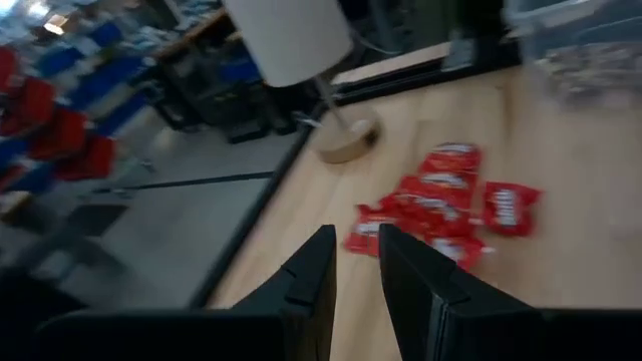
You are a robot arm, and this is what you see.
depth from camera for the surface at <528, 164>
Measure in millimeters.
approximately 404 mm
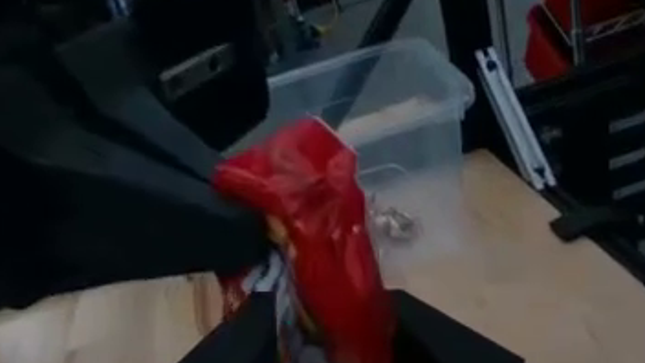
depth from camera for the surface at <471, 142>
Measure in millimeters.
approximately 677 mm
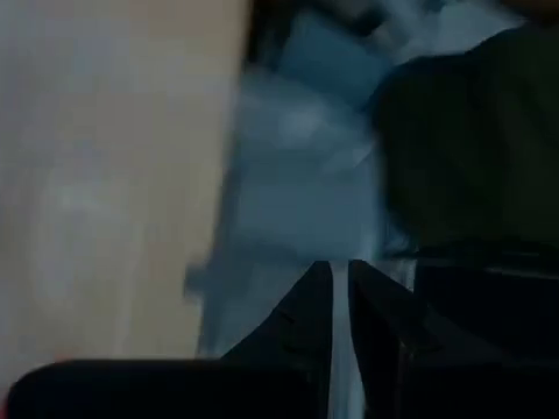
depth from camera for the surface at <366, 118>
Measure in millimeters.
approximately 695 mm
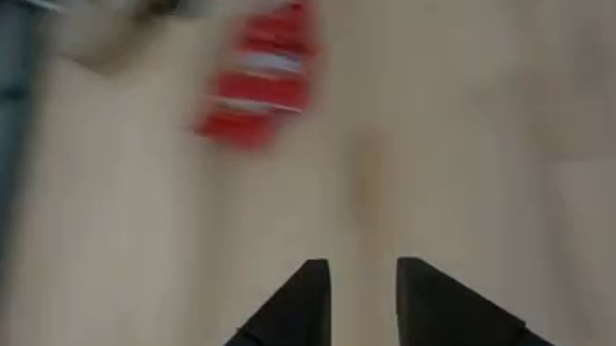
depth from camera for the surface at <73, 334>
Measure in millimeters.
approximately 482 mm
